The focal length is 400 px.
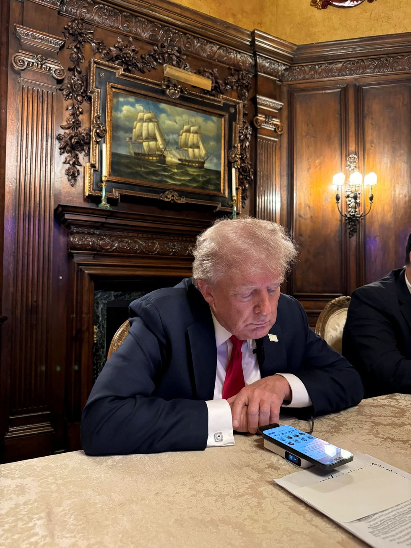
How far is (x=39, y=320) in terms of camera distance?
3.50 meters

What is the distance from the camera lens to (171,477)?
2.93ft

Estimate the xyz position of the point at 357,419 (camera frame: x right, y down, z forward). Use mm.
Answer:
(502, 482, 1312)

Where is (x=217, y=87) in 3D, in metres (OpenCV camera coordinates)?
(0.14, -2.13, 4.52)

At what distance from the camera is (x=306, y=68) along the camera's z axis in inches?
199

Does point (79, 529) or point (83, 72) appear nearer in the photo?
point (79, 529)

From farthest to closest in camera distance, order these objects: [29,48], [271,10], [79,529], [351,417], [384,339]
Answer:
[271,10] → [29,48] → [384,339] → [351,417] → [79,529]

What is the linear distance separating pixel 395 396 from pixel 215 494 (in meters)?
1.13

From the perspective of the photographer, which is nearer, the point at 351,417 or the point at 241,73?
the point at 351,417

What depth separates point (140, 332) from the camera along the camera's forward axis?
146cm

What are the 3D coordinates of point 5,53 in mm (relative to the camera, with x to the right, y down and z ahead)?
(-1736, -1915, 3432)

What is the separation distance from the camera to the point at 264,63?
4.84m

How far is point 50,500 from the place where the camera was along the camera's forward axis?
0.79 metres

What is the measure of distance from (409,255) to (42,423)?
10.5 ft

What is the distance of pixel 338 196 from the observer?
15.8ft

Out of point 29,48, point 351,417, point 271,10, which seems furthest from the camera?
point 271,10

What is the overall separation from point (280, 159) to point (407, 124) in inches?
62.9

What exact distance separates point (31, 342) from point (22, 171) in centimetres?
150

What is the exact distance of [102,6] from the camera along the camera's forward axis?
383 cm

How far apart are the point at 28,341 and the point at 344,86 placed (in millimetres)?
4702

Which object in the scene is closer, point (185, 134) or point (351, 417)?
point (351, 417)

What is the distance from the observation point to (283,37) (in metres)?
5.21

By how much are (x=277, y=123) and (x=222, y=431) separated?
4538 mm
